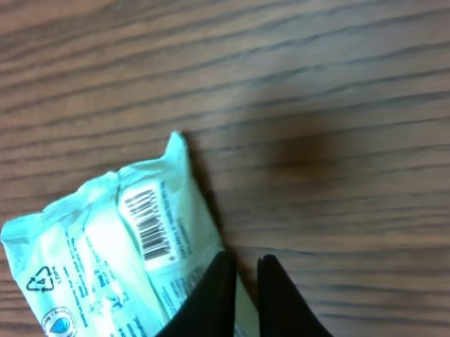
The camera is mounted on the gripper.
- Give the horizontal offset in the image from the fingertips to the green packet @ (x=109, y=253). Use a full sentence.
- The side offset from the fingertips to the green packet @ (x=109, y=253) works out to 5.0 centimetres left.
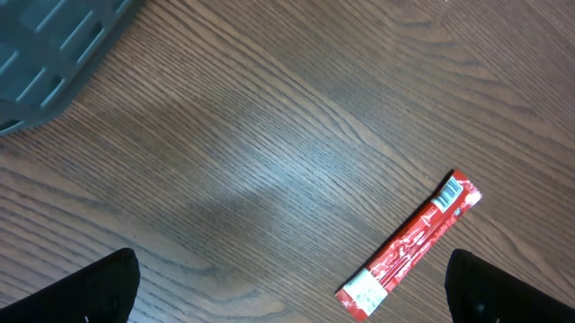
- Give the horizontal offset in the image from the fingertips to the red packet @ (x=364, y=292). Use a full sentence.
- The side offset from the fingertips to the red packet @ (x=364, y=292) works out to 6.2 centimetres right.
